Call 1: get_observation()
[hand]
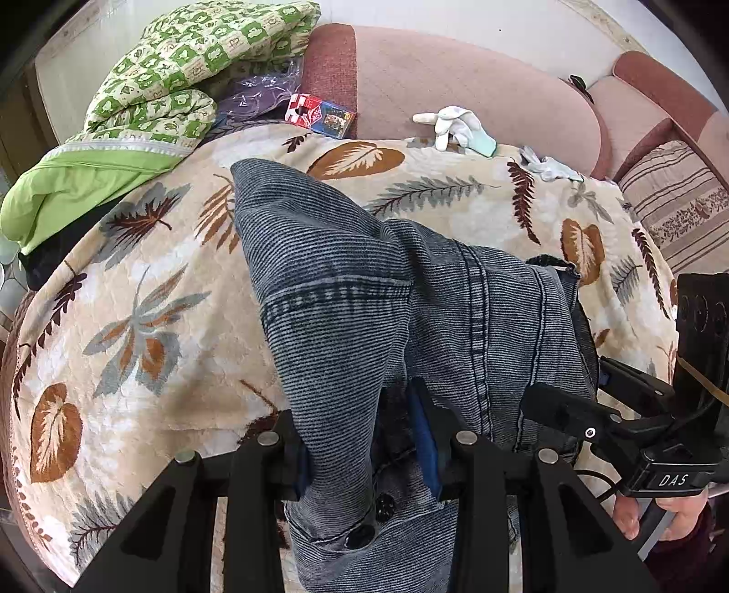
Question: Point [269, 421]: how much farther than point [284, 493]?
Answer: 12.4cm

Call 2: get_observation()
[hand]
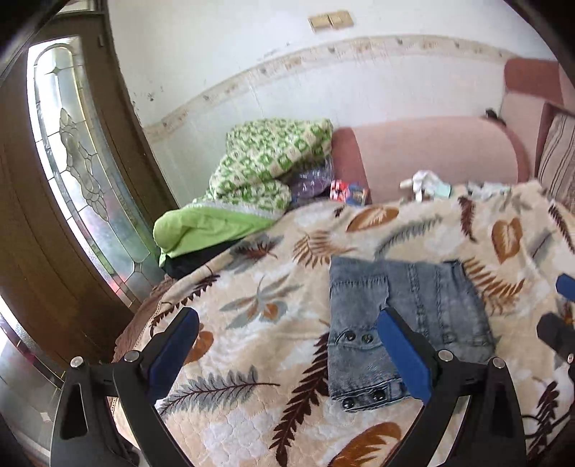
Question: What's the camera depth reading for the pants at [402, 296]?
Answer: 27.7cm

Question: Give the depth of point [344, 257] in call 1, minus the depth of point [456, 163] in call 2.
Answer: -42.7cm

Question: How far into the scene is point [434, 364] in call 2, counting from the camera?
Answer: 6.1cm

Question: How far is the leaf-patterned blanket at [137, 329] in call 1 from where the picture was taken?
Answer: 21.4cm

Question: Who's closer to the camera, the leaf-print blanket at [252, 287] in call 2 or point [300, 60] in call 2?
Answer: the leaf-print blanket at [252, 287] in call 2

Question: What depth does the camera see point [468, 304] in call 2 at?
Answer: 22.8cm

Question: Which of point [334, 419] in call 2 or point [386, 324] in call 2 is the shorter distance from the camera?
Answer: point [386, 324] in call 2

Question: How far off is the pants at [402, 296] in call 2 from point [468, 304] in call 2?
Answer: 10.8cm

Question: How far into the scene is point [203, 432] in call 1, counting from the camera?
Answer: 17.6cm

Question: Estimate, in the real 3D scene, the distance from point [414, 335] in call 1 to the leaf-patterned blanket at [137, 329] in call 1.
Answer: 26.6cm

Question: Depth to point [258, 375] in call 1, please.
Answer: 20.8cm

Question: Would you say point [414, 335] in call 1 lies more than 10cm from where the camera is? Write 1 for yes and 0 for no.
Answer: 1

